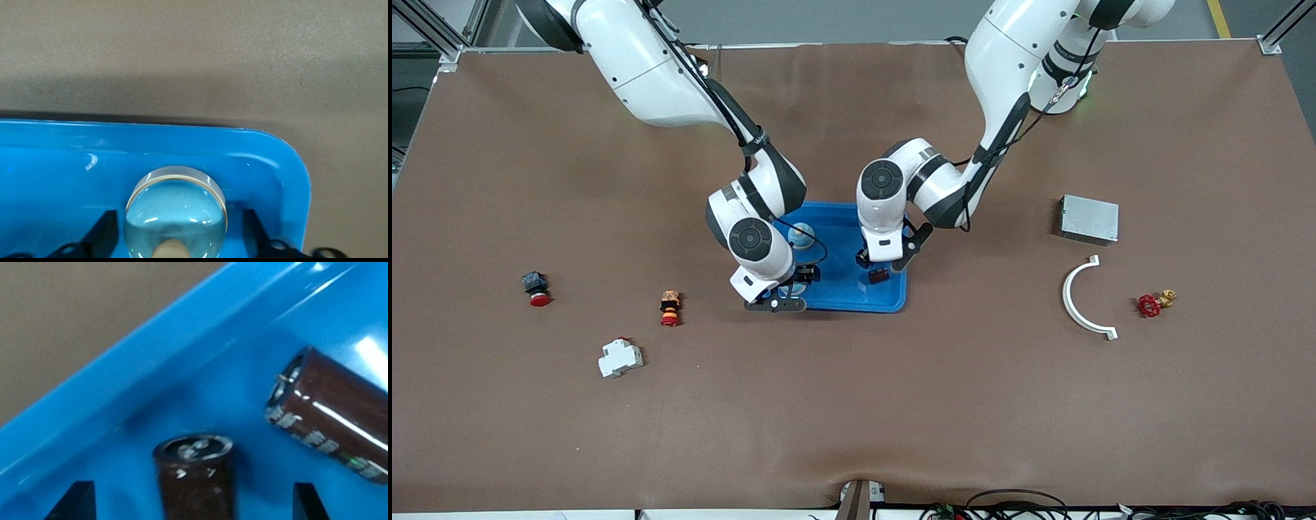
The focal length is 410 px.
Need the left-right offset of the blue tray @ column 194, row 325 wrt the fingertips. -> 0.3 cm right
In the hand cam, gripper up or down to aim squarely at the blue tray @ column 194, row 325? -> Up
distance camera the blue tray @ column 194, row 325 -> 12.3 cm
